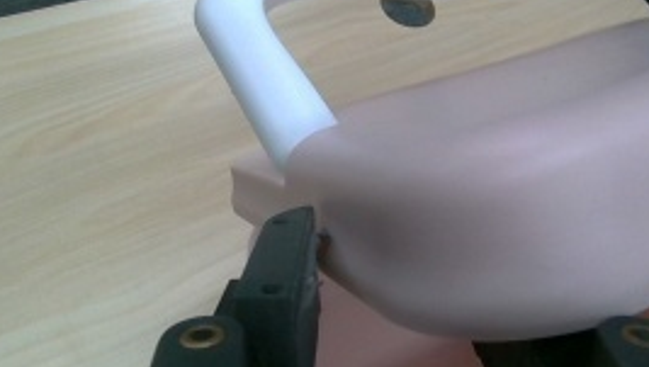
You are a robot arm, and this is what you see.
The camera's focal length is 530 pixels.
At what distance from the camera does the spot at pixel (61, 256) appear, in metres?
I'd say 0.315 metres.

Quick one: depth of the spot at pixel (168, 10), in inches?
Maybe 16.3 inches.

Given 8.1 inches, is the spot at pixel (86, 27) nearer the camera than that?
no

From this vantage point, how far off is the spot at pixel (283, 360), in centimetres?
Maybe 7.3 centimetres.

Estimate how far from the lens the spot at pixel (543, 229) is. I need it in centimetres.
7.1 centimetres, roughly.

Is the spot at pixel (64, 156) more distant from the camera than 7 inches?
yes

